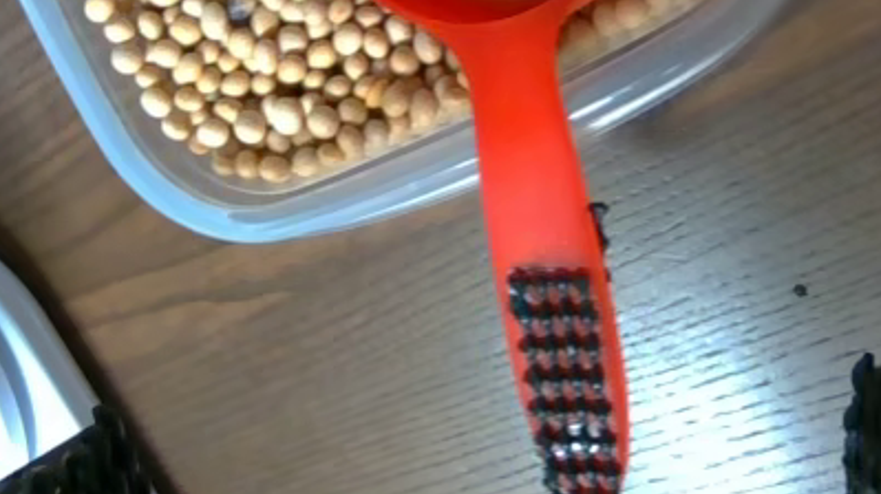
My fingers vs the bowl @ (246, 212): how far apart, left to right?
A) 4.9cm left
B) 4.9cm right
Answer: A
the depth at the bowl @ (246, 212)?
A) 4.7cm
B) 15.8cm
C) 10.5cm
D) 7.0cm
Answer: B
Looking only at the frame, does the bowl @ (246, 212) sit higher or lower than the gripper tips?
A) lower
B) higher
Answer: B
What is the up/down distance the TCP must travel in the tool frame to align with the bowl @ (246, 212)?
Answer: 0.3cm up
